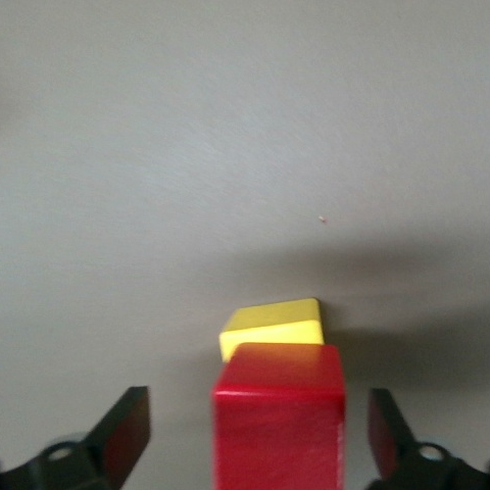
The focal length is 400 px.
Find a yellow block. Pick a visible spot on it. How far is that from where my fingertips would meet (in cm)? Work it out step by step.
Where the fingertips would meet: at (260, 399), depth ≈ 16.4 cm
Yellow block: at (274, 325), depth ≈ 20.4 cm
Ahead = object depth - fingertip depth = 20.4 - 16.4 = 4.0 cm
Right of the fingertips ≈ 0.5 cm
Down from the fingertips ≈ -2.3 cm
Straight-line distance = √(ahead² + right² + down²) = √(4.0² + 0.5² + (-2.3)²) = 4.6 cm
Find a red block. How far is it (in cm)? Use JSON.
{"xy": [280, 413], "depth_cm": 14.6}
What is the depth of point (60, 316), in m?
0.25
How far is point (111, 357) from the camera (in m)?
0.25
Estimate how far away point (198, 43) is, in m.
0.22
